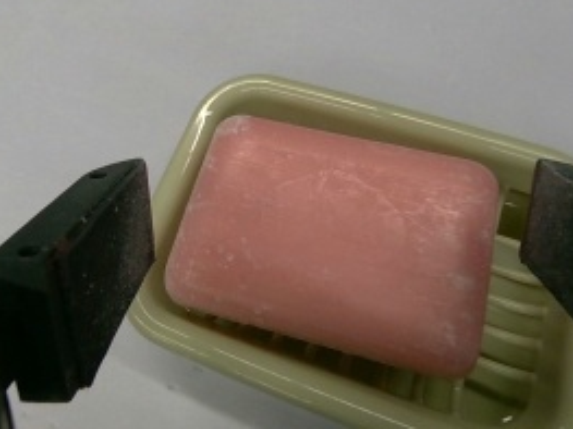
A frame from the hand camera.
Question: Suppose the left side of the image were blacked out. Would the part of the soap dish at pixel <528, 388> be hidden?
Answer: No

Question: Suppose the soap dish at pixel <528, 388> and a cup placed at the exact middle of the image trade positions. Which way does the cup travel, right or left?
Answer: Right

